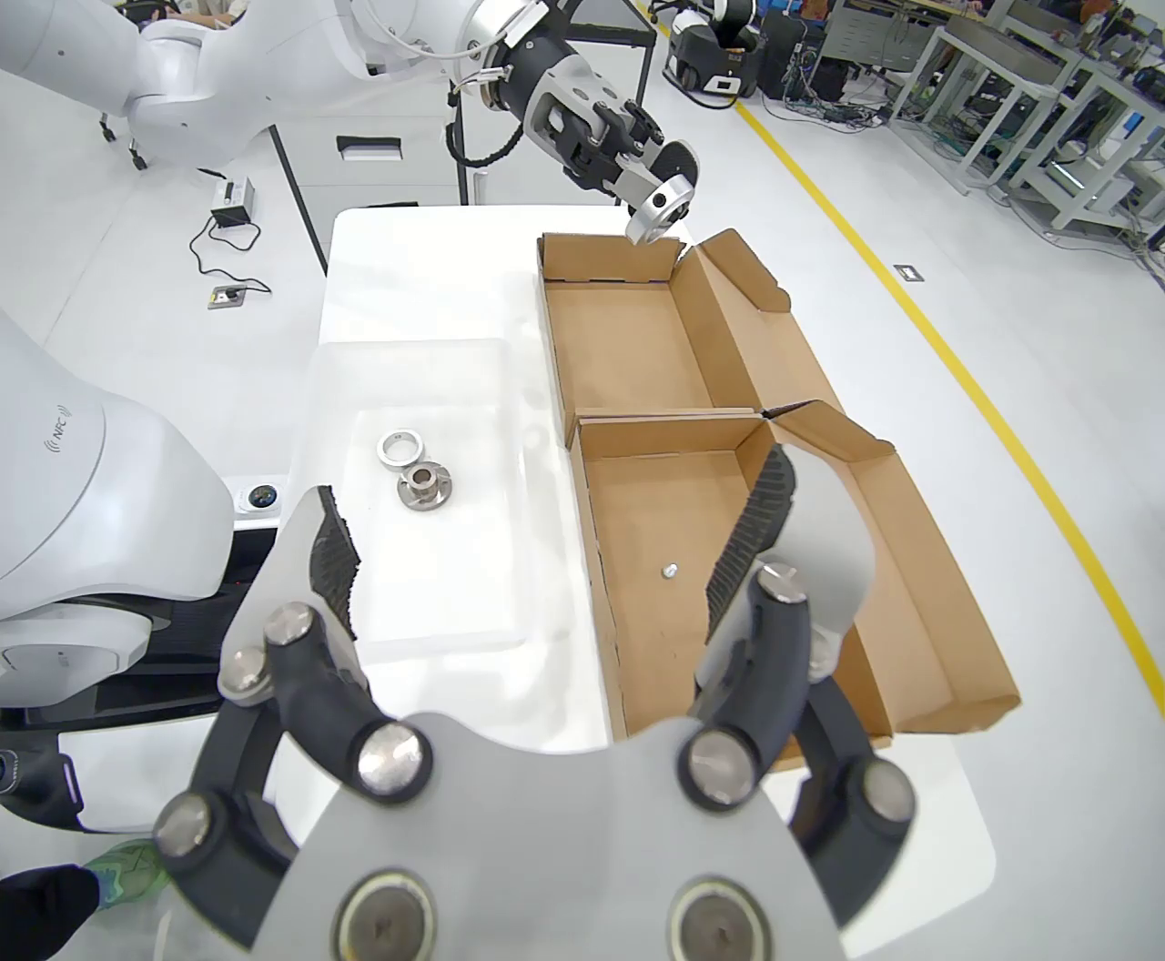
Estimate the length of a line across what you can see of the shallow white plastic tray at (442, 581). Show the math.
Actual size ≈ 30.6 cm
Edges: (396, 341), (412, 656)
Apparent size = sqrt((412 - 396)^2 + (656 - 341)^2) = 315 px
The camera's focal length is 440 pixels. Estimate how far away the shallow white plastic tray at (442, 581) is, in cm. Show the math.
Depth = focal length * actual size / apparent size = 440 * 30.6 / 315 = 42.7 cm
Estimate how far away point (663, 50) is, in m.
3.188
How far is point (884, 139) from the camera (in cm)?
290.4
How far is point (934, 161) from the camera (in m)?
2.744
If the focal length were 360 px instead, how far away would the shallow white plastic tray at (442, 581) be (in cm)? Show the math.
Depth = focal length * actual size / apparent size = 360 * 30.6 / 315 = 35.0 cm
